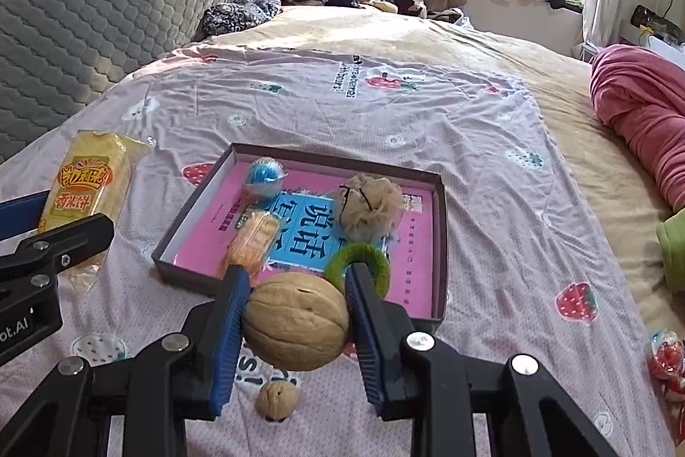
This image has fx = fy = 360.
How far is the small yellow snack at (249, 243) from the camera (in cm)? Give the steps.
Real size: about 3.8 cm
Endpoints: (235, 237), (267, 252)
Size in the image = sqrt((267 - 235)^2 + (252 - 237)^2) = 35 px
Distance from the camera = focal length * real size / size in the image = 360 * 3.8 / 35 = 39.1 cm
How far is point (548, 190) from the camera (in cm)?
46.6
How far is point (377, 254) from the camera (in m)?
0.365
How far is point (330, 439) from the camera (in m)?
0.226
